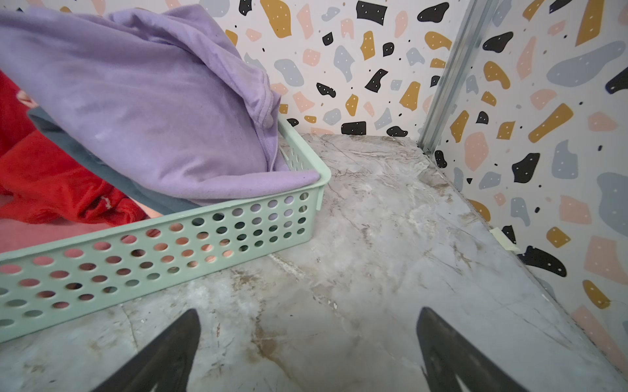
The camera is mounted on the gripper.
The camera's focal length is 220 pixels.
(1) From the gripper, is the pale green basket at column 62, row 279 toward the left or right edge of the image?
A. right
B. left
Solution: B
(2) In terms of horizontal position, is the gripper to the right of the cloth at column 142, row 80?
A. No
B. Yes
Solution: B
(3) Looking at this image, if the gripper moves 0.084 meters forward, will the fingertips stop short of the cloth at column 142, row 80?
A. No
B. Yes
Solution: B
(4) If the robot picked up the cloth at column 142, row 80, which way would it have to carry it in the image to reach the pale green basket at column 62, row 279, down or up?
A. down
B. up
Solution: A
